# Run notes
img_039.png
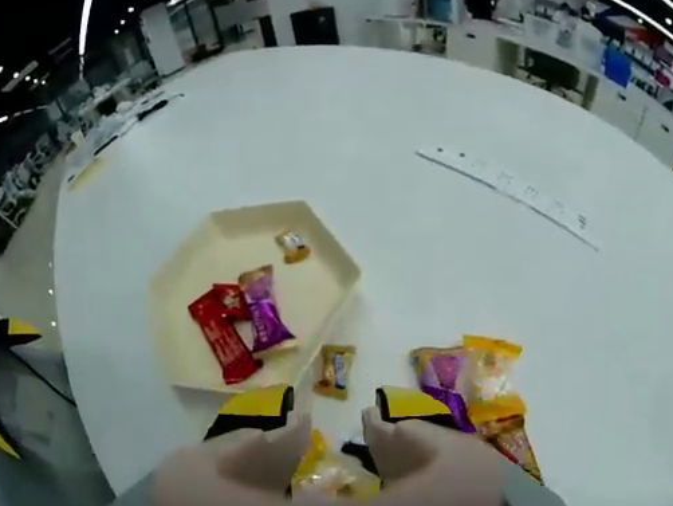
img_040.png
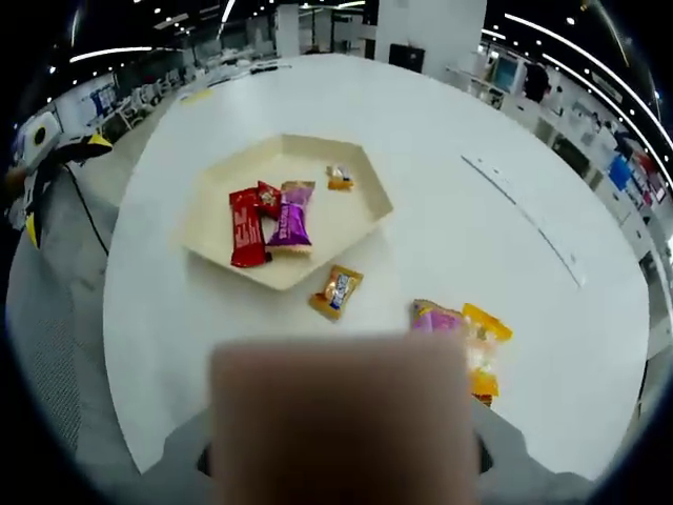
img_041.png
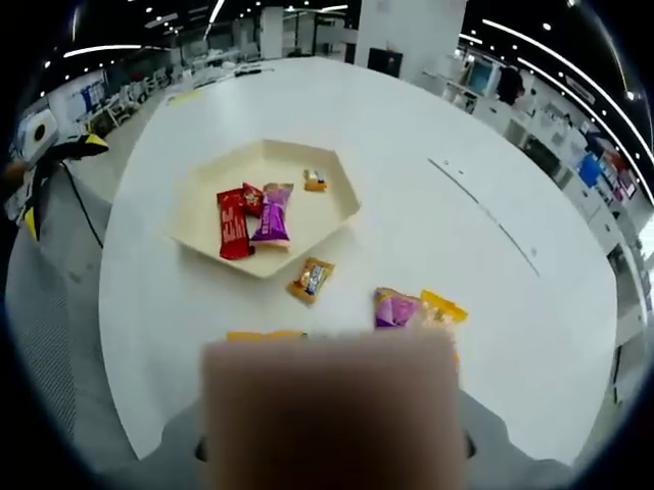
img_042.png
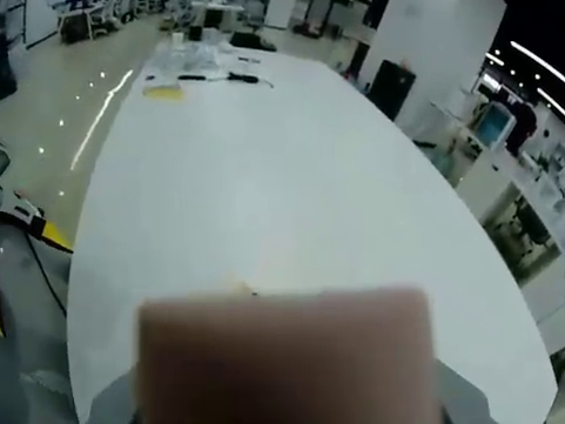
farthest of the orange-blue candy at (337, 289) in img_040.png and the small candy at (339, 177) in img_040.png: The small candy.
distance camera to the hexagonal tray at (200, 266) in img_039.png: 29.1 cm.
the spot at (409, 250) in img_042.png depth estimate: 54.9 cm.
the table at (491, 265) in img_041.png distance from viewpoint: 22.2 cm.
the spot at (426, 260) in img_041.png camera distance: 21.9 cm.
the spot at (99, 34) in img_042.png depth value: 332.7 cm.
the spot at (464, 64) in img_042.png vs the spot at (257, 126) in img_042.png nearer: The spot at (257, 126) in img_042.png.
